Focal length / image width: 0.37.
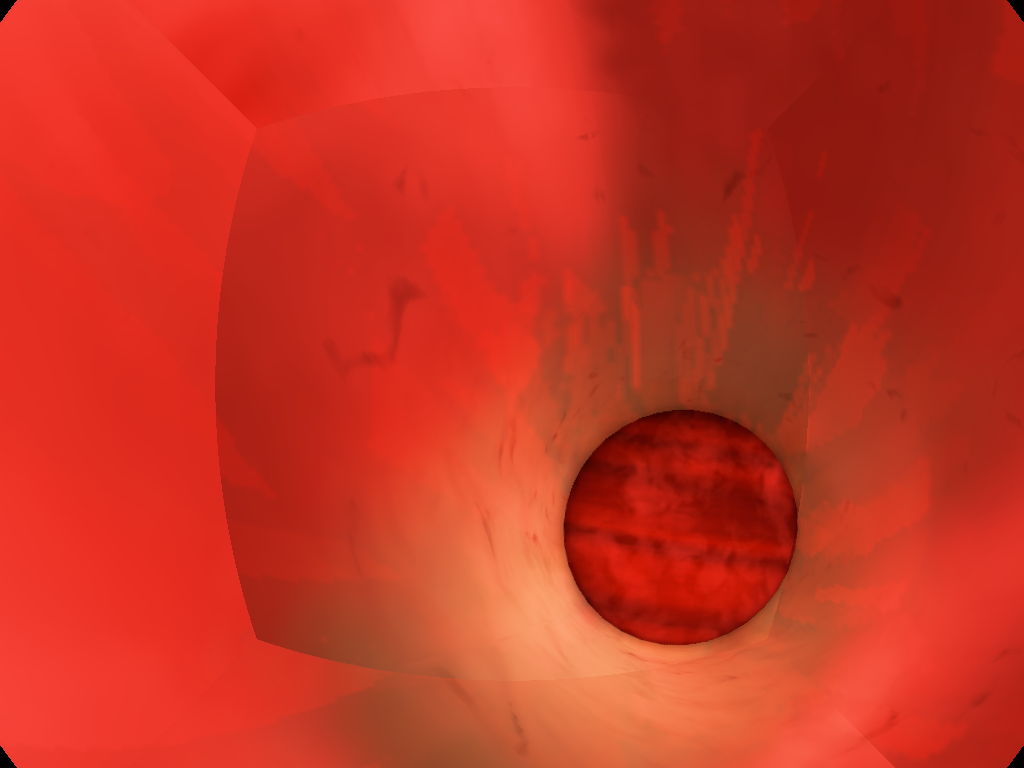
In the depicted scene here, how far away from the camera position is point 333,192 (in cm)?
7.4

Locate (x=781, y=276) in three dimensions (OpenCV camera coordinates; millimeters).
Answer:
(166, -66, 185)

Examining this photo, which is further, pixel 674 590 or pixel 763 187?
pixel 674 590

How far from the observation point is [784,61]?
8.7 cm

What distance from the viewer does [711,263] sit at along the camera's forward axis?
202mm

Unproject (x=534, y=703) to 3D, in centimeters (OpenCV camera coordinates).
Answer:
(0.5, 7.3, 6.4)

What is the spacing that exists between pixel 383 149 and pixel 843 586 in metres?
0.313

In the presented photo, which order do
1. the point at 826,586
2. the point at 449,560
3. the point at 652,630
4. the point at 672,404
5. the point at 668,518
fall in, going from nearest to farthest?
the point at 449,560, the point at 826,586, the point at 652,630, the point at 668,518, the point at 672,404

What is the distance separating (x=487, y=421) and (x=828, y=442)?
0.859 feet

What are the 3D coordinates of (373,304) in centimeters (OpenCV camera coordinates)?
(-3.6, -2.1, 9.2)

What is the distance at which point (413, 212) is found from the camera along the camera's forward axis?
0.337ft

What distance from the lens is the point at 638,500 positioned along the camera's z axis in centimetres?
31.9

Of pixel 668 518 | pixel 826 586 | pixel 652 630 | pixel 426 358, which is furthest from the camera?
pixel 668 518

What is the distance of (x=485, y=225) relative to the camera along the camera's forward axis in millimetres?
134

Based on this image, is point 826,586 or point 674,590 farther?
point 674,590

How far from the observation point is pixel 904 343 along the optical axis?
12.4 cm

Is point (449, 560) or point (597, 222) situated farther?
point (597, 222)

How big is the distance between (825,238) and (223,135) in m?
0.245

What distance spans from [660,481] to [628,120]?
29.2cm

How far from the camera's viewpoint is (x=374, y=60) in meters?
0.070

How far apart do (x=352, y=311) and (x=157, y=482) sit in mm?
63

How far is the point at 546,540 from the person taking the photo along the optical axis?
0.269 m

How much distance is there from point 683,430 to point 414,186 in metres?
0.327
